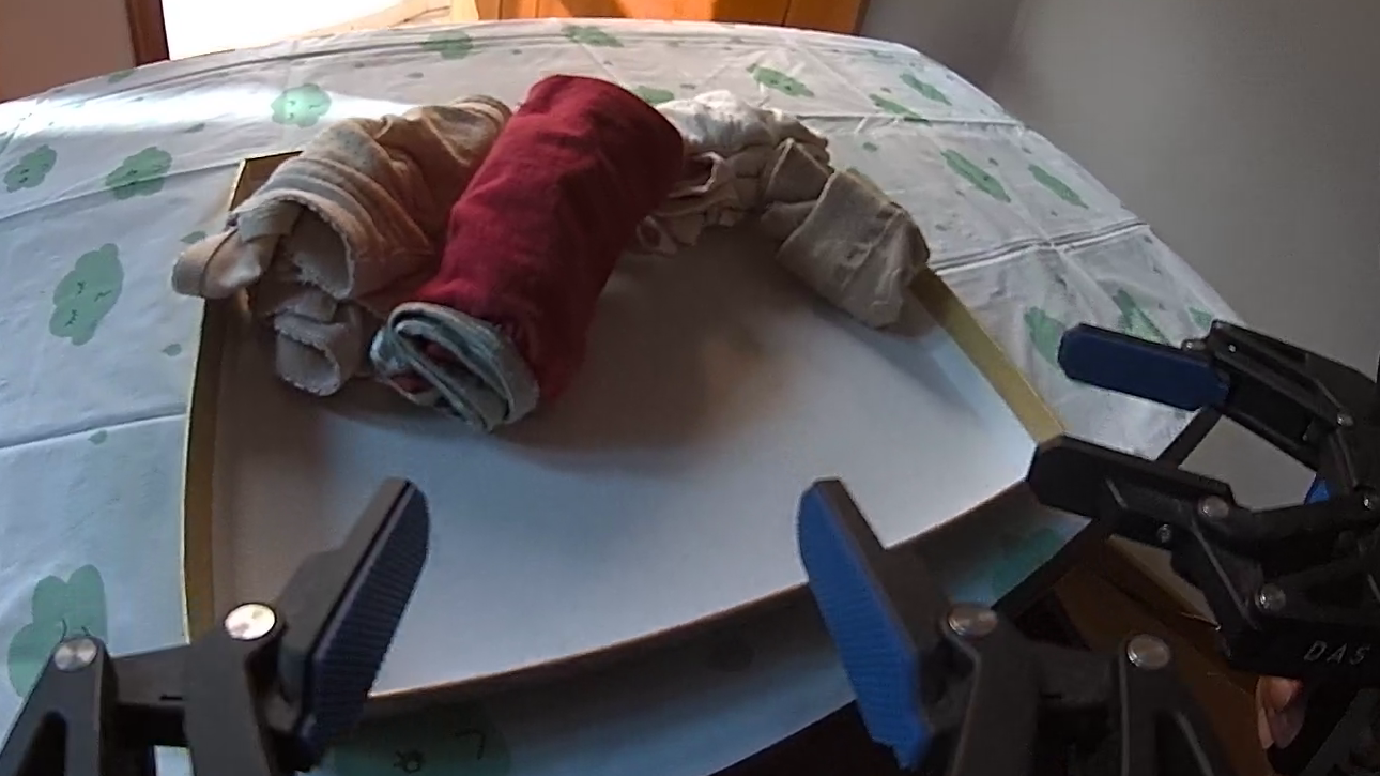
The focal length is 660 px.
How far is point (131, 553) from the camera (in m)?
0.160
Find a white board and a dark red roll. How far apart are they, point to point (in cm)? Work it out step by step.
White board: pixel (638, 511), depth: about 20.7 cm
Dark red roll: pixel (536, 236), depth: about 21.1 cm
Difference across the image: about 9.5 cm
Depth difference = 21.1 - 20.7 = 0.4 cm
Distance = sqrt(difference across the image^2 + depth difference^2) = sqrt(9.5^2 + 0.4^2) = 9.5 cm
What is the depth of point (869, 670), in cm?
7.6
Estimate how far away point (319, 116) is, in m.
0.379
